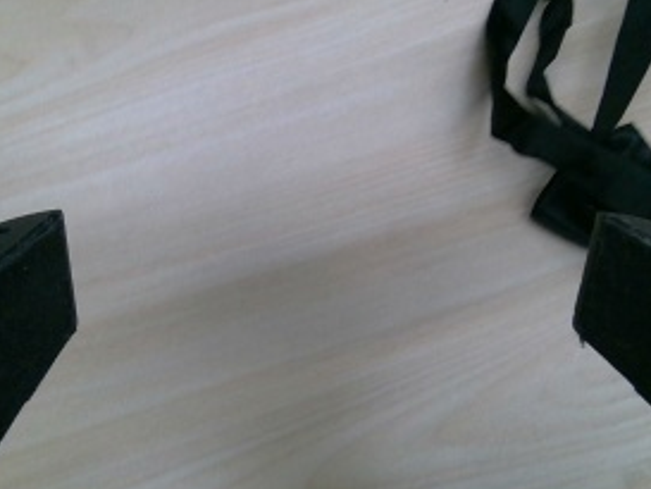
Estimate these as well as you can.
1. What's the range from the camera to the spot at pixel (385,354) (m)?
That's 0.171 m.
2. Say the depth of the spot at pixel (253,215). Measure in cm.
The spot at pixel (253,215) sits about 17.5 cm away.
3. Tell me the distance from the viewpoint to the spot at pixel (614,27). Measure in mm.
About 197 mm.
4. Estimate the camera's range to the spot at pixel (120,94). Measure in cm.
Maybe 17.8 cm.
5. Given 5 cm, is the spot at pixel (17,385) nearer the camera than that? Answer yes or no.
No
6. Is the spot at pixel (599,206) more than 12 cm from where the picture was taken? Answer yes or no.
Yes
